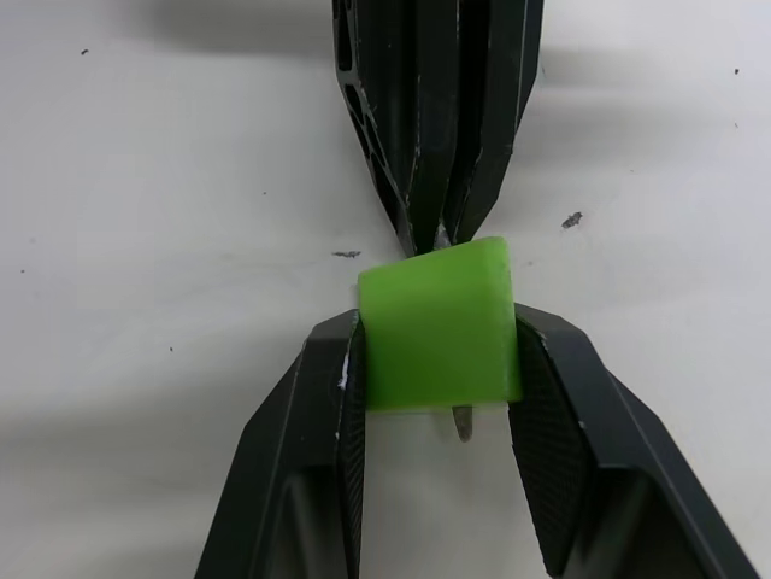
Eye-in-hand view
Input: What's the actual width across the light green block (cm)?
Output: 2.7 centimetres
